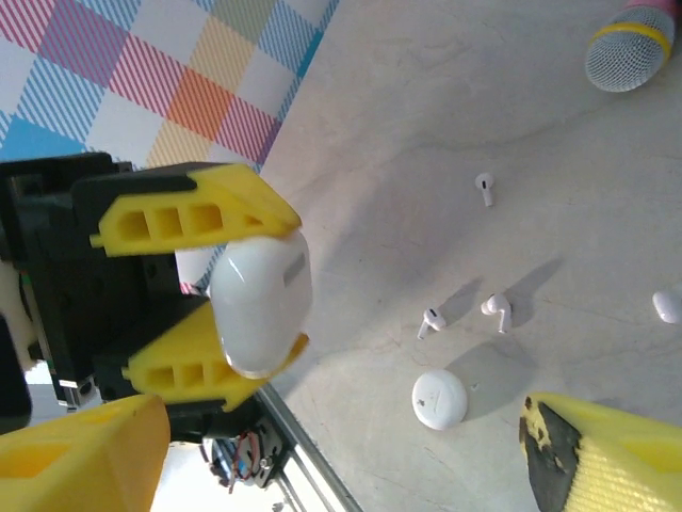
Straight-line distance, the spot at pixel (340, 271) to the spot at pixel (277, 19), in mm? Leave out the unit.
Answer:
476
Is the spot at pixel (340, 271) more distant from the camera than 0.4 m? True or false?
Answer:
true
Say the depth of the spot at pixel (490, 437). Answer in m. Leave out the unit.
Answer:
0.329
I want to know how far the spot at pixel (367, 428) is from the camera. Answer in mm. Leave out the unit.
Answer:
416
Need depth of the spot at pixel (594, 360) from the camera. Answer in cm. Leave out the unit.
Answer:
29.3
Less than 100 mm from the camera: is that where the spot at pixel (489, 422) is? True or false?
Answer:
false
